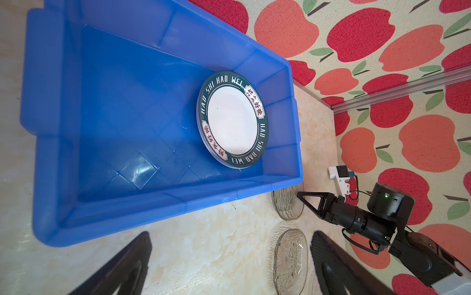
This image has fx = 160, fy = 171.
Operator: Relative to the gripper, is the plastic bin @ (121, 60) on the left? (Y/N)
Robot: Y
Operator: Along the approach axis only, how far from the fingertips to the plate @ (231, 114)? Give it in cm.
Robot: Approx. 26.6 cm
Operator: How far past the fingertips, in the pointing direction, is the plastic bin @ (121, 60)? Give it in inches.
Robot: Approx. 8.0 in
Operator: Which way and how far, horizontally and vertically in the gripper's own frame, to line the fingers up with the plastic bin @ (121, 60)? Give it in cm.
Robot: 15.6 cm to the left, 8.2 cm up
